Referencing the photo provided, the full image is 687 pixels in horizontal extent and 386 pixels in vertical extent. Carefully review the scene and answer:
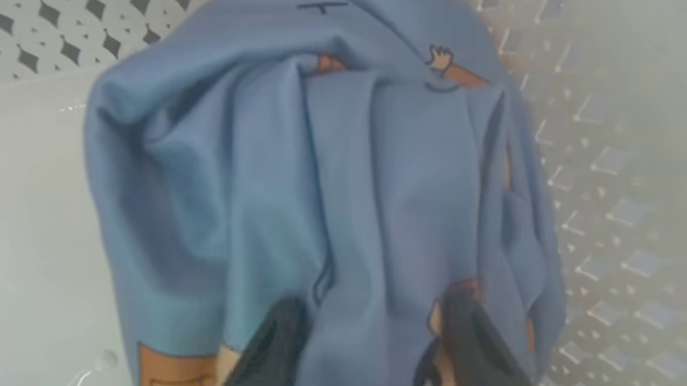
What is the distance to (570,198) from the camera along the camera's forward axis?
186mm

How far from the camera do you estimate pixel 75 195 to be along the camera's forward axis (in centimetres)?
17.2

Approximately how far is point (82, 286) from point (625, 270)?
0.205 metres

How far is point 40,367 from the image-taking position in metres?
0.163

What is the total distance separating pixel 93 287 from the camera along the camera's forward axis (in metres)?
0.169

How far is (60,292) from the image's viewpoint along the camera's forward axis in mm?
168

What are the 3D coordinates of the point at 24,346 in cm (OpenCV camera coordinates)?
(-10.5, 5.1, 16.3)

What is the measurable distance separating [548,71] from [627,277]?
0.090m

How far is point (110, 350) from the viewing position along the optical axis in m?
0.167

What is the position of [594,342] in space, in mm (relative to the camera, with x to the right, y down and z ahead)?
(101, 60, 181)

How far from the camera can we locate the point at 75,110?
0.159m

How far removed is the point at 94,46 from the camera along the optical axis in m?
0.142

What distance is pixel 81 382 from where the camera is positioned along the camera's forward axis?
6.44 inches

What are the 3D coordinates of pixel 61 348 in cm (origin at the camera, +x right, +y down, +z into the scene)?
(-9.4, 5.2, 16.5)
